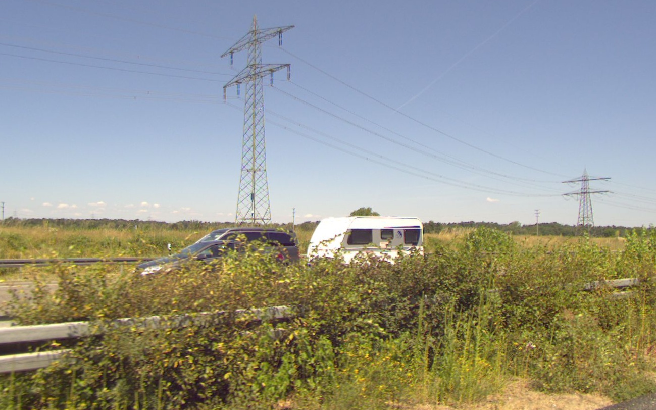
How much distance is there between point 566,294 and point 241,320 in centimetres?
451

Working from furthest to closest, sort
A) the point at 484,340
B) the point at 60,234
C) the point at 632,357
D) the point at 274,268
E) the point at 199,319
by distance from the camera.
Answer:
the point at 60,234
the point at 632,357
the point at 484,340
the point at 274,268
the point at 199,319

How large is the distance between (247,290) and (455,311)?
254 centimetres

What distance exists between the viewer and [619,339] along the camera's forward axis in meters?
6.31

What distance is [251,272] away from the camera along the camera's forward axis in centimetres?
443

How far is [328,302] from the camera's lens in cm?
443

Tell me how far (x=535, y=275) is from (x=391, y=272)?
7.47 ft

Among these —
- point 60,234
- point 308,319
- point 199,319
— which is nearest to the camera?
point 199,319

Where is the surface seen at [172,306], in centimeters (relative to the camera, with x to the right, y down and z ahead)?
(-123, 77, 379)

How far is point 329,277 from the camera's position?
4635 millimetres

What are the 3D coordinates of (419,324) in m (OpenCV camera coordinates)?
(0.97, 1.24, 5.45)

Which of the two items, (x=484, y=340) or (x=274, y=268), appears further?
(x=484, y=340)

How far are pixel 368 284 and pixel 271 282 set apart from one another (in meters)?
0.95

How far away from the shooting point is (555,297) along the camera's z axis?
6.47 meters

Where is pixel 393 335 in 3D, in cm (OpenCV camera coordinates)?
(63, 123, 495)

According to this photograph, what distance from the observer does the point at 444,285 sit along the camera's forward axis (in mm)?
5817

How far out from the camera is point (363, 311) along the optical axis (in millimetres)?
5056

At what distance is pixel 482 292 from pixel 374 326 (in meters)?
1.14

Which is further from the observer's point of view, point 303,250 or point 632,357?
point 632,357

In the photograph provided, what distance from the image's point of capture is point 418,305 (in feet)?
17.7

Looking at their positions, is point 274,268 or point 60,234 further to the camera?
point 60,234

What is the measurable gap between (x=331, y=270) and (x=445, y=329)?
1.49m

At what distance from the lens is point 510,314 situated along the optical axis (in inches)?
244
